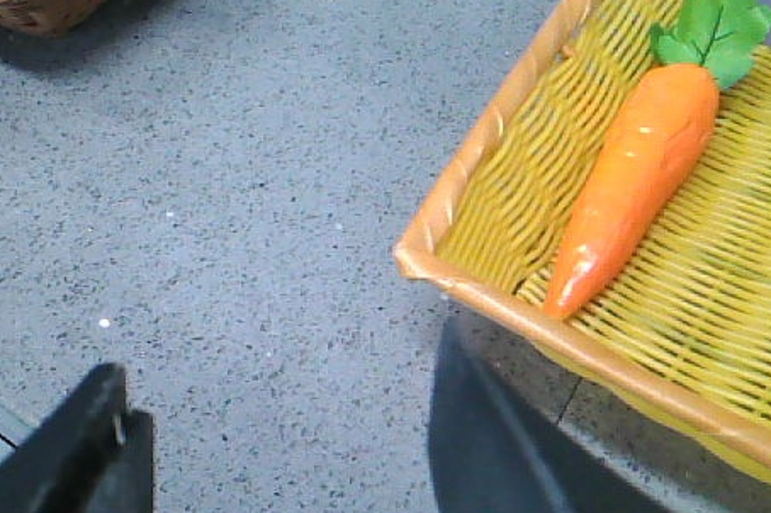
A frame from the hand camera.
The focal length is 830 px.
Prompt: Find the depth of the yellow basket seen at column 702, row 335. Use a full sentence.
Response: From the lens, the yellow basket seen at column 702, row 335 is about 33 cm away.

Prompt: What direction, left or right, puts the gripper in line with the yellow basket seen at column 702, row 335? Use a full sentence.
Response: To grasp the yellow basket seen at column 702, row 335, the jaws have to slide right.

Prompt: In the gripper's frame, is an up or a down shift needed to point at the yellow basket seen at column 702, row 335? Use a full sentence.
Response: For pointing at the yellow basket seen at column 702, row 335, the required vertical shift in the gripper's own frame is down.

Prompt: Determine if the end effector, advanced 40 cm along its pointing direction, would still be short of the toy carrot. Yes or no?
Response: no

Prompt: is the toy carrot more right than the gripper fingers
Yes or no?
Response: yes

